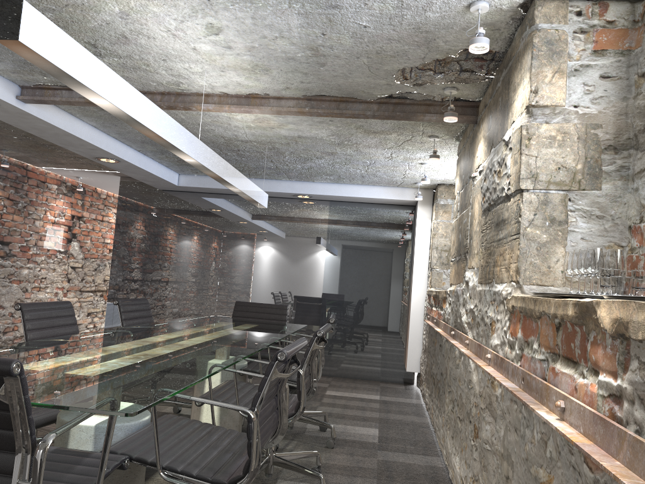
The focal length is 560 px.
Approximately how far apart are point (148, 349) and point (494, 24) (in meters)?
1.99

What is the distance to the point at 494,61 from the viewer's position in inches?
104

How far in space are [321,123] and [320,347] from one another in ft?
5.77

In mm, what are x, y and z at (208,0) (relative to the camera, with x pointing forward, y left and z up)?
(2248, 460, 972)

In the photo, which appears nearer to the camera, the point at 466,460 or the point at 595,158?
the point at 595,158

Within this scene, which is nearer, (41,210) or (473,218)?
(473,218)

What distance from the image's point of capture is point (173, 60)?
2.91 meters

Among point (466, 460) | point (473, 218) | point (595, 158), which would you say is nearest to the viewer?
point (595, 158)

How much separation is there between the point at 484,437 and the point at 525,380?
2.34 feet

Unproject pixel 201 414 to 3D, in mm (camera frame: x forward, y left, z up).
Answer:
(3554, 771, -1100)

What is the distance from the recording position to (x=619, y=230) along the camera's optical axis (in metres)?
1.92

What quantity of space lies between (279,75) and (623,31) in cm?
167

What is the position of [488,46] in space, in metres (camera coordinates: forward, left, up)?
(2.10, -0.62, 0.73)

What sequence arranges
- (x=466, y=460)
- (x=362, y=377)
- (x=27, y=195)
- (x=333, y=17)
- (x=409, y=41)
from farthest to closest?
(x=362, y=377), (x=27, y=195), (x=466, y=460), (x=409, y=41), (x=333, y=17)

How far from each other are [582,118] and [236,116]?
245 centimetres

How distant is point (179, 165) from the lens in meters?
5.82

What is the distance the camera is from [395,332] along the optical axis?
631 centimetres

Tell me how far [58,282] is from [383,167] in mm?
3482

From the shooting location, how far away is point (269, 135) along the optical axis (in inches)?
169

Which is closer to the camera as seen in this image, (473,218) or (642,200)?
(642,200)

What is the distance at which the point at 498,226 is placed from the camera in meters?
2.36

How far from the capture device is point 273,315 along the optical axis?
190 inches

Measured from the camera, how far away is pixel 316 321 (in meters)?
6.44
